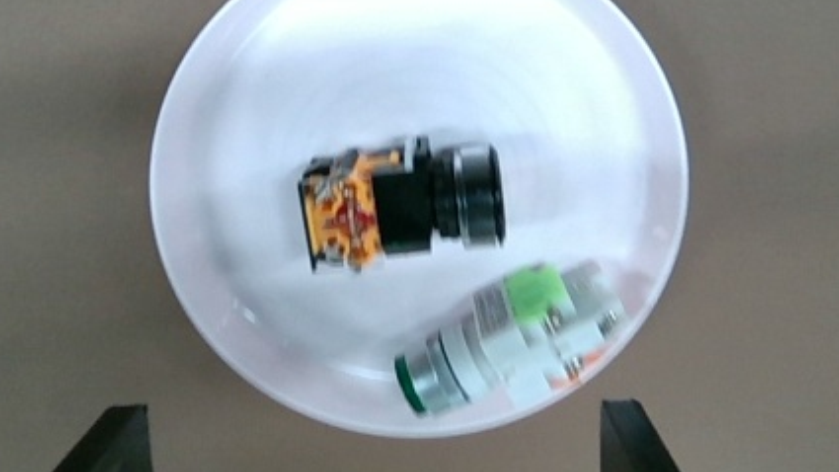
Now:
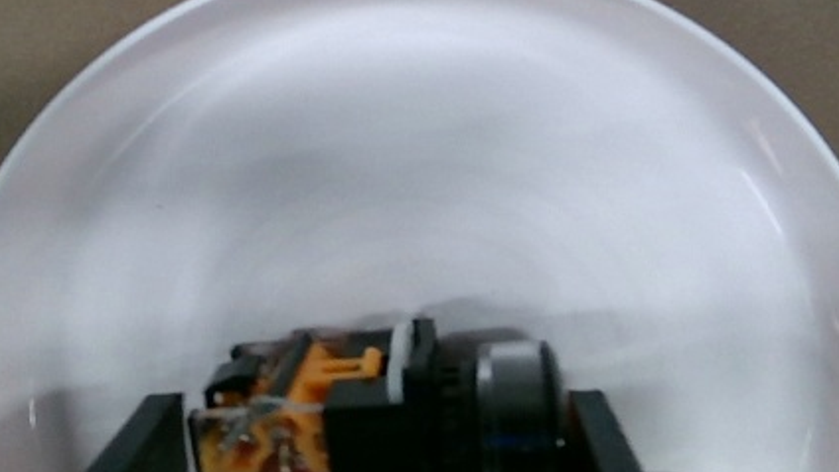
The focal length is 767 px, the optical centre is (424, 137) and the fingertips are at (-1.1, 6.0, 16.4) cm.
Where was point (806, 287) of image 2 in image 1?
[639, 120]
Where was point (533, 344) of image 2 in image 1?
[485, 147]
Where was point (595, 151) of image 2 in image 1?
[519, 41]
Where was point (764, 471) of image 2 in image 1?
[618, 222]
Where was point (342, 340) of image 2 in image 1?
[375, 152]
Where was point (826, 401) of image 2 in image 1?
[651, 182]
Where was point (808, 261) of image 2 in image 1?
[639, 105]
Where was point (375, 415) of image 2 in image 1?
[398, 179]
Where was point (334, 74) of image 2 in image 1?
out of view
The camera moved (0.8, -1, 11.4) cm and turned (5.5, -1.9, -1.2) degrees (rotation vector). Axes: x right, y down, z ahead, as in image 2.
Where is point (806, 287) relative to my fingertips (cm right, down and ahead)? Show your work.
In image 1: (639, 120)
Lens distortion: small
Without the rotation = (639, 120) rotated by (-5.5, 1.9, 1.2) degrees = (667, 199)
Disparity in x = 667 − 806 = -139 px
Pixels from centre = 667 − 424 = 243 px
Depth = (focal length × move right − pixels from centre × move ahead) / disparity = (767 × 0.8 − 243 × 11.4) / (-139) = (613.6 − 2770.2) / (-139) = -2156.6 / (-139) = 15.5 cm
Right of the camera = (x − centre x) × depth / focal length = (806 − 424) × 15.5 / 767 = 7.7 cm
Down from the camera = (y − centre y) × depth / focal length = (287 − 137) × 15.5 / 767 = 3.0 cm
From the fingertips = (right, down, depth) − fingertips = (7.7, 3.0, 15.5) − (-1.1, 6.0, 16.4) = (8.8, -3.0, -0.9) cm
Between the fingers? no
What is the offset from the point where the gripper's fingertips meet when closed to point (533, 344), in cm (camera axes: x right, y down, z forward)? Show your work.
In image 1: (485, 147)
Lens distortion: small
Without the rotation = (485, 147) rotated by (-5.5, 1.9, 1.2) degrees = (510, 223)
Disparity in y = 223 − 344 = -121 px
Pixels from centre = 223 − 137 = 86 px
Depth = (focal length × move down − pixels from centre × move ahead) / disparity = (767 × (-1) − 86 × 11.4) / (-121) = (-767 − 980.4) / (-121) = -1747.4 / (-121) = 14.4 cm
Right of the camera = (x − centre x) × depth / focal length = (533 − 424) × 14.4 / 767 = 2.0 cm
Down from the camera = (y − centre y) × depth / focal length = (344 − 137) × 14.4 / 767 = 3.9 cm
From the fingertips = (right, down, depth) − fingertips = (2.0, 3.9, 14.4) − (-1.1, 6.0, 16.4) = (3.1, -2.1, -2.0) cm
Between the fingers? no
